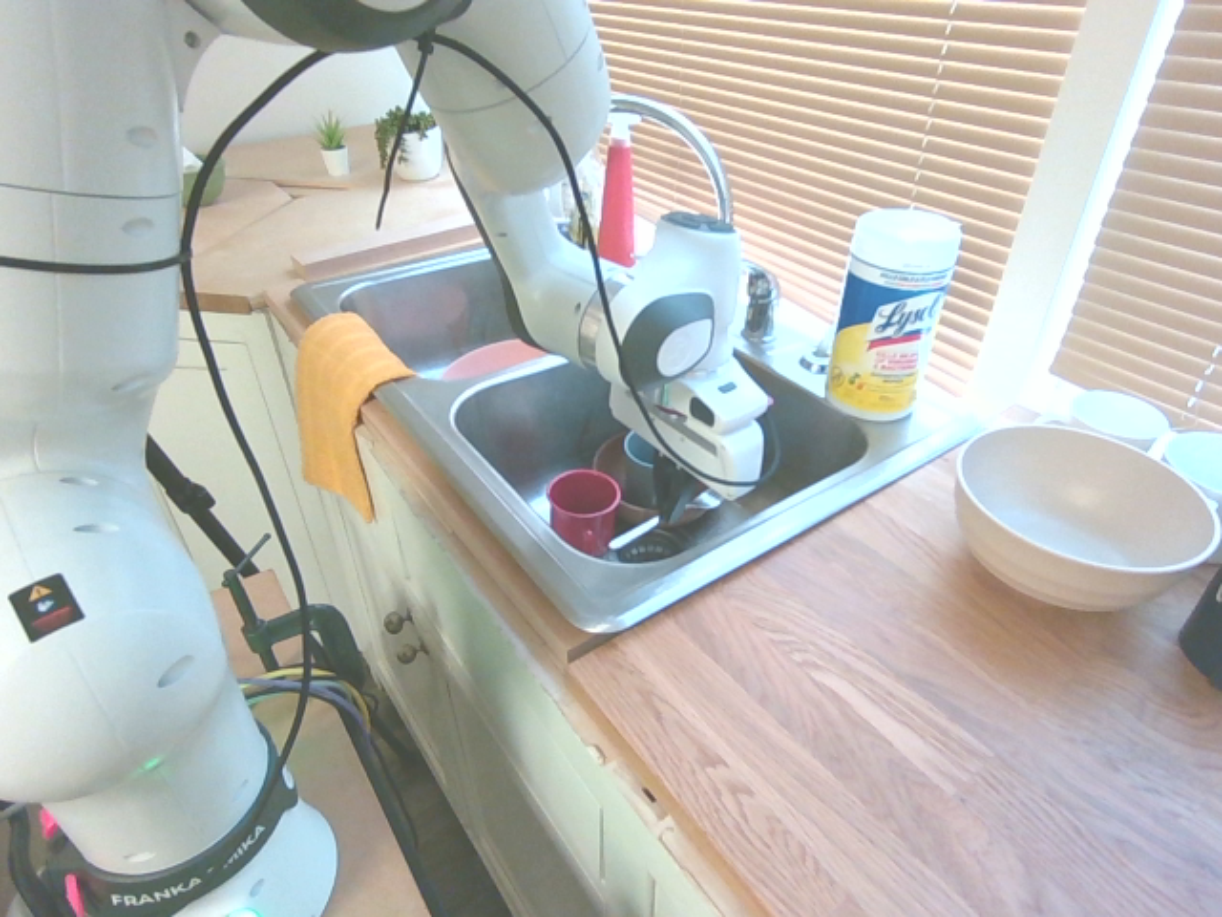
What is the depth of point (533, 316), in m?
0.652
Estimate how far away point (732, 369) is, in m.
0.726
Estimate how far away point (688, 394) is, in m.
0.699
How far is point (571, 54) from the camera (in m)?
0.402
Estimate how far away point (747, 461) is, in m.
0.715
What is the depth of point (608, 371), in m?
0.621
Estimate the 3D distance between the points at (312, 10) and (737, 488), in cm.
54.6
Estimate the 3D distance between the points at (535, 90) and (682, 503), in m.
0.513
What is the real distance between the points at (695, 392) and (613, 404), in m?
0.162
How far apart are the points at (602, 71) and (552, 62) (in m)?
0.047
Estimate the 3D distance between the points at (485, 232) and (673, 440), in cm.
29.2
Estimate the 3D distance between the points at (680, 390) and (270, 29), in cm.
46.2
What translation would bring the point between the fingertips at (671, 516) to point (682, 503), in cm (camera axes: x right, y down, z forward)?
1.1, -1.7, -2.4
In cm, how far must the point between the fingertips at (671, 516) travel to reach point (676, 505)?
3.4
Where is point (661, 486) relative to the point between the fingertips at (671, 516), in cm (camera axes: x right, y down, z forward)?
-1.3, -3.6, -2.7
